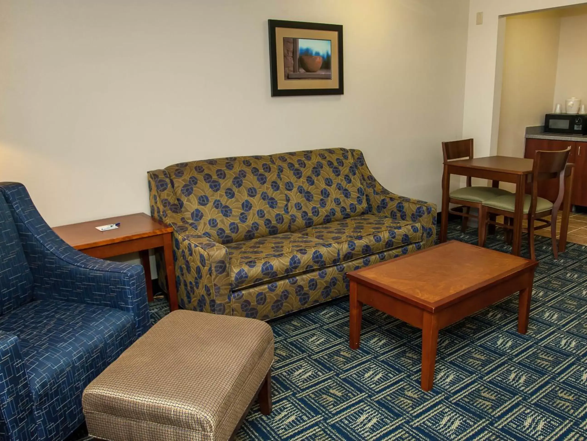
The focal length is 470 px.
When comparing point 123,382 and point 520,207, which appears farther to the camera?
point 520,207

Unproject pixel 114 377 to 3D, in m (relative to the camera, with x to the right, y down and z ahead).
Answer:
(-0.59, 0.52, 1.57)

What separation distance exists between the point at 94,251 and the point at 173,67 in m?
1.32

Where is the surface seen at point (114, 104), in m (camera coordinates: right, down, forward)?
(-1.11, -0.71, 2.94)

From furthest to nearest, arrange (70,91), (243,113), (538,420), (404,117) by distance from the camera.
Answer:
(404,117), (243,113), (70,91), (538,420)

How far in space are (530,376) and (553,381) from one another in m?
0.10

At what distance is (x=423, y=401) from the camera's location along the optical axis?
2061mm

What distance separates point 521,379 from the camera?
7.15 feet

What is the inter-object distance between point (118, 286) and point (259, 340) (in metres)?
0.69

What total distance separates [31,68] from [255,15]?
1.49 meters

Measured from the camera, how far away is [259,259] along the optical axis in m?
2.68

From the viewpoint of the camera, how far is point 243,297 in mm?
2606

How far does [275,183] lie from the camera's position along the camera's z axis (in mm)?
3347

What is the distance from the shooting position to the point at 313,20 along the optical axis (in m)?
3.61

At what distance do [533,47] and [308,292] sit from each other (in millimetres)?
4082

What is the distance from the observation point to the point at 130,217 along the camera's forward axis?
120 inches

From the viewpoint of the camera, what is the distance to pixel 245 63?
3.35 meters

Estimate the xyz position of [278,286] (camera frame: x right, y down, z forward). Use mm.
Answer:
(-85, 381, 2718)

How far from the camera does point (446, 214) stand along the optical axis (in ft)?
13.3

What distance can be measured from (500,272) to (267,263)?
1.25 m

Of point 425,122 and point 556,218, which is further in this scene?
point 425,122

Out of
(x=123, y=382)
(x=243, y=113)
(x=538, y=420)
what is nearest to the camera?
(x=123, y=382)
